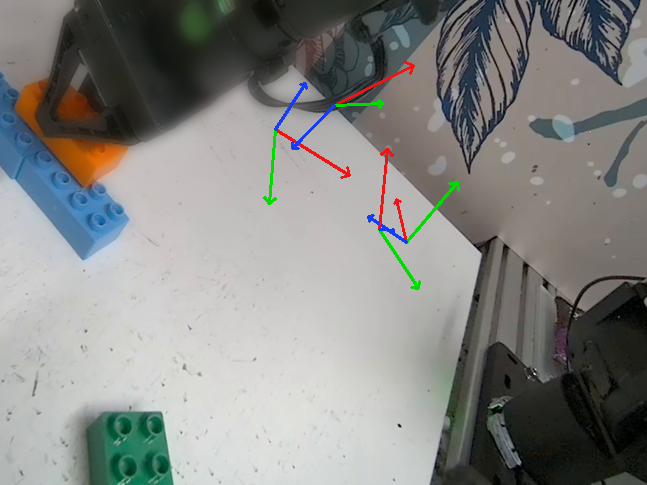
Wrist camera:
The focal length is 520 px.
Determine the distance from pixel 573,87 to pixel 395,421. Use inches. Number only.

16.2

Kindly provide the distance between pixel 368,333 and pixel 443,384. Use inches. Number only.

2.9

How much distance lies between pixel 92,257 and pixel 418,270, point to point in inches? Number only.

13.5

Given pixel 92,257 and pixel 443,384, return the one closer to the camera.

pixel 92,257

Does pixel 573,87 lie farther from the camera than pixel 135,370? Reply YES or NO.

YES.

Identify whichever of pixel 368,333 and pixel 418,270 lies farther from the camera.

pixel 418,270

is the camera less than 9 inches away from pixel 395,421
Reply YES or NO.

NO.

